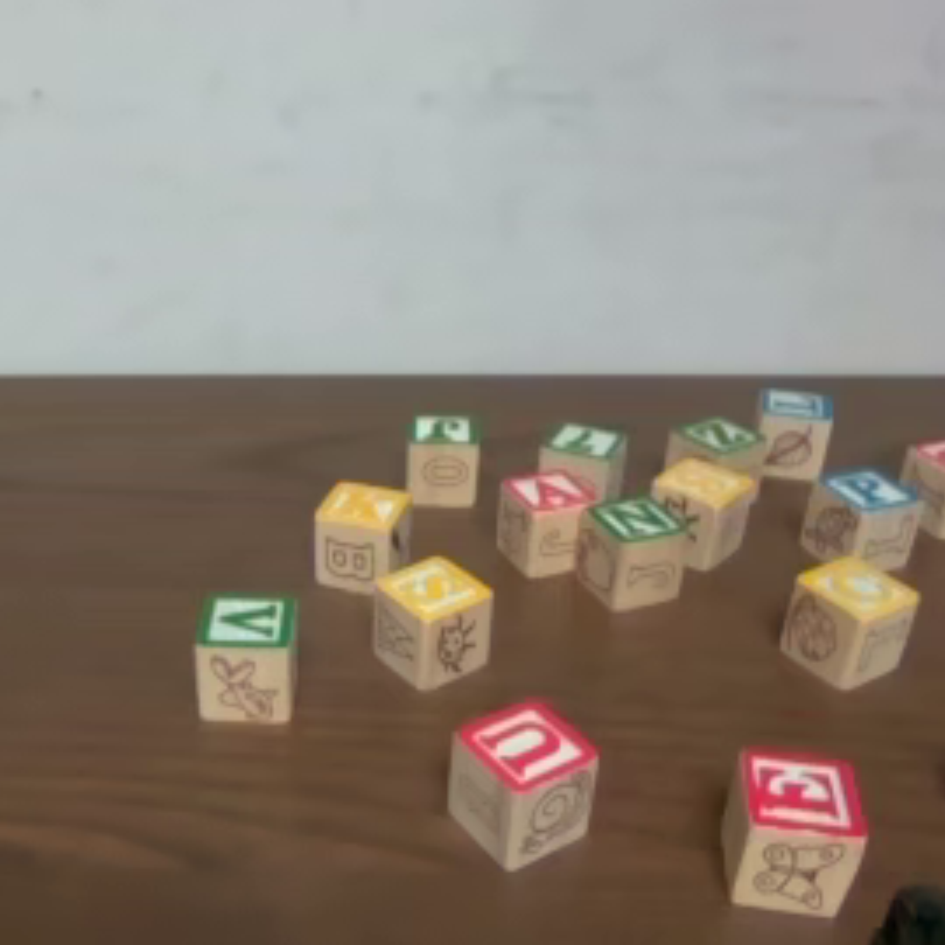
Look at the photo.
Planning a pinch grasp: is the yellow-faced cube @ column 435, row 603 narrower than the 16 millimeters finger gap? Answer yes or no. No.
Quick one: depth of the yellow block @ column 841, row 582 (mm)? Approximately 386 millimeters.
